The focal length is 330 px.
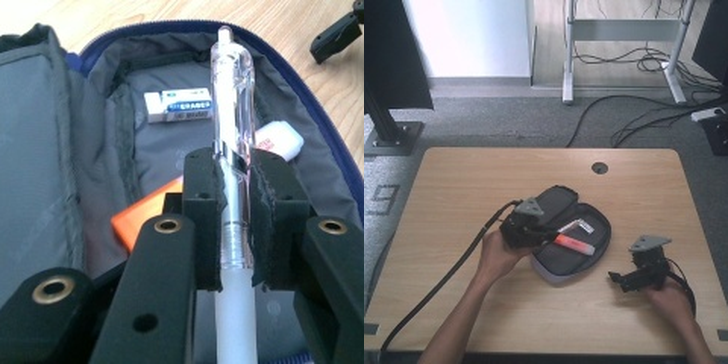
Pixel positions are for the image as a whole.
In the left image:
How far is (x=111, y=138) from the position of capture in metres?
0.20

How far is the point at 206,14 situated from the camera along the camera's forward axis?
0.29 m

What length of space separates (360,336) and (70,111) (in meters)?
0.16

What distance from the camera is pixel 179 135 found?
210mm

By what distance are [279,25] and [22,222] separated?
0.27m

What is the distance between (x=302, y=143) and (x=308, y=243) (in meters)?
0.14

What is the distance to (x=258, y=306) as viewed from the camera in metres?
0.16

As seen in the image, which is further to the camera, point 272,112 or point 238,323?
point 272,112

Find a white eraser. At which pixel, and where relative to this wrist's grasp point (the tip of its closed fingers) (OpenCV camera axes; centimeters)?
[175,103], offset (-2.4, -5.6, 9.7)

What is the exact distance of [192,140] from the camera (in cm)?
20.9

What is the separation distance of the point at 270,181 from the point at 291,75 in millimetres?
148

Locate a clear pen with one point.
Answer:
[234,99]

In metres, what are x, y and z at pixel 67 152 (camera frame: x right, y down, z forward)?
(-0.053, -0.014, 0.159)

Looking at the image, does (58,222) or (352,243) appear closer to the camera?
(352,243)

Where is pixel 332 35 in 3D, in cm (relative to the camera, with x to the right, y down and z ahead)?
(11.9, -11.5, 24.7)

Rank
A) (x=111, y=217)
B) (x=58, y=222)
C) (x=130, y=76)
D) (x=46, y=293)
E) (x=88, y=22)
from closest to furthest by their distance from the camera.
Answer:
(x=46, y=293) < (x=58, y=222) < (x=111, y=217) < (x=130, y=76) < (x=88, y=22)

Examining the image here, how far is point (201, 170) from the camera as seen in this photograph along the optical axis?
0.10m

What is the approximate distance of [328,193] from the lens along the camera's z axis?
0.607 ft

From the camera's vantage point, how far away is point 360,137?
232 millimetres
